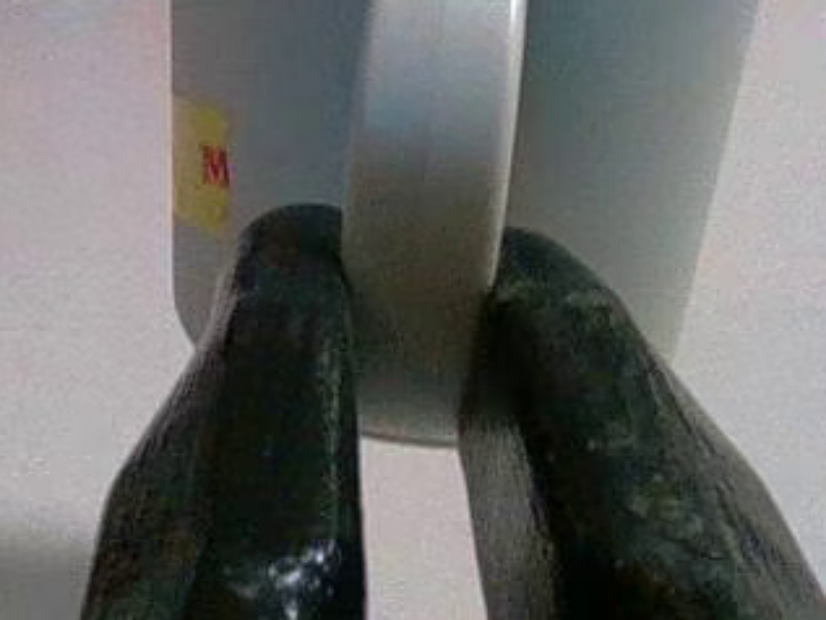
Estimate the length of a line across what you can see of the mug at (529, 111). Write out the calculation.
True span: about 6.8 cm
Endpoints: (174, 90), (725, 123)
Span in the image = sqrt((725 - 174)^2 + (123 - 90)^2) = 552 px
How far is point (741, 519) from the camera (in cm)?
6.2
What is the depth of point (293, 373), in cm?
6.9
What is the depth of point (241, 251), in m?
0.096
